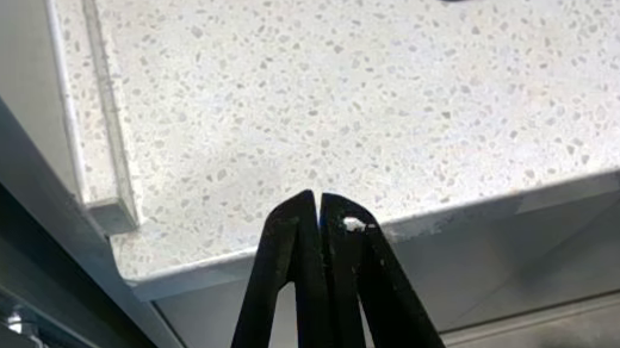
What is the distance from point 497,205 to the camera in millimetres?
365

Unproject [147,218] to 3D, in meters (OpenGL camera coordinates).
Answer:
(-0.072, -0.020, -0.342)

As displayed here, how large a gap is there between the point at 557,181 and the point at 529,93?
44mm

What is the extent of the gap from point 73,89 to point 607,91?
24.2 cm

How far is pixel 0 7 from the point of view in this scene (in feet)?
0.762

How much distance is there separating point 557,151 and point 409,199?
72 mm

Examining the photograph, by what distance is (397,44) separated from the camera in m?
0.377

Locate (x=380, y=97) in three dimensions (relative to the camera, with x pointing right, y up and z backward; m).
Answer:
(0.033, 0.035, -0.367)

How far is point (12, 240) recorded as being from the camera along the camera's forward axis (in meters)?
0.328

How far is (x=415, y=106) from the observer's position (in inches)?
14.42

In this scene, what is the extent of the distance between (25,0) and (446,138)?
0.190m

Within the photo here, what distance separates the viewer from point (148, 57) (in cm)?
36.9

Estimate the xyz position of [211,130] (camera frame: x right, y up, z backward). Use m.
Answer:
(-0.045, 0.020, -0.358)

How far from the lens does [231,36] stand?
0.375 meters

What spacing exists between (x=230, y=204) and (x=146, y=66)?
0.263 feet

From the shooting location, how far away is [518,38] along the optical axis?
38.1 cm

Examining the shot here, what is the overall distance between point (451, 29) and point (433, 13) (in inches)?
0.46

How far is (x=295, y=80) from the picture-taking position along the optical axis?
1.209 ft
